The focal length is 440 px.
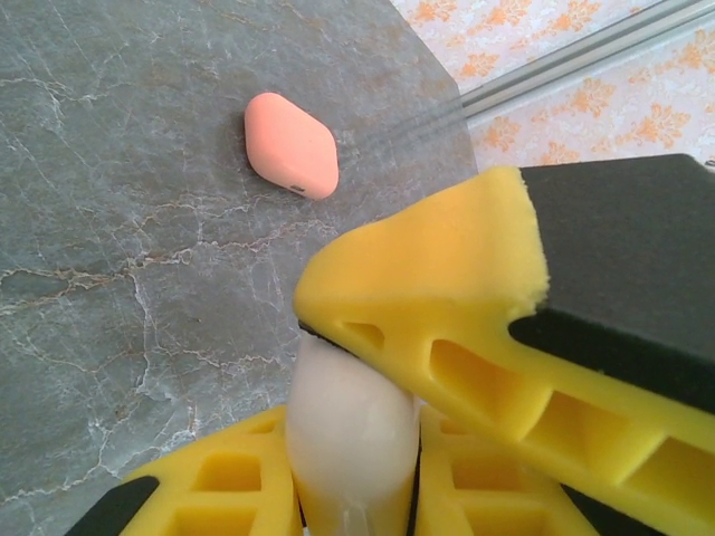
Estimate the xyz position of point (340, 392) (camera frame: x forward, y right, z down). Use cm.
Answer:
(6.1, -0.2, 1.7)

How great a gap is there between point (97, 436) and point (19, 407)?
0.074ft

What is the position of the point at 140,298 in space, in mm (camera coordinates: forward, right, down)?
(150, -73, 10)

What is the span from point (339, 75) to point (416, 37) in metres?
0.248

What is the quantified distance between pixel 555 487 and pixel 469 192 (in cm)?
4.4

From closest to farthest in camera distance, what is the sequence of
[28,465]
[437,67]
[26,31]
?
[28,465]
[26,31]
[437,67]

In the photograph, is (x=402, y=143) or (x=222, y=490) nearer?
(x=222, y=490)

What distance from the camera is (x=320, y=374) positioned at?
0.209 feet

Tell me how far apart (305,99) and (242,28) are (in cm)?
5.3

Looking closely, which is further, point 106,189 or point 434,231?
point 106,189

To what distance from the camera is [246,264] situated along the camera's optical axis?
196mm

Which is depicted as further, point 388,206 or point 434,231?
point 388,206

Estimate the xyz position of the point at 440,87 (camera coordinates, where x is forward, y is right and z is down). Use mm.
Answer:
(548, 111, -227)

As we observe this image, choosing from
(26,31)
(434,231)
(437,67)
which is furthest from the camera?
(437,67)

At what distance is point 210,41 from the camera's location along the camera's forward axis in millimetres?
211

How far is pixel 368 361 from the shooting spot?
2.47 inches

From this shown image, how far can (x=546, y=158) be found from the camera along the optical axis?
2.013 feet

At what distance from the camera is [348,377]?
0.062m

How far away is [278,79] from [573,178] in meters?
0.221

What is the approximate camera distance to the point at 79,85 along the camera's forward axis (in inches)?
5.90

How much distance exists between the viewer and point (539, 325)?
1.78 inches

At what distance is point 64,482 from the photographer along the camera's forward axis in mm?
118

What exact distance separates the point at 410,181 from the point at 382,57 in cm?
12.2
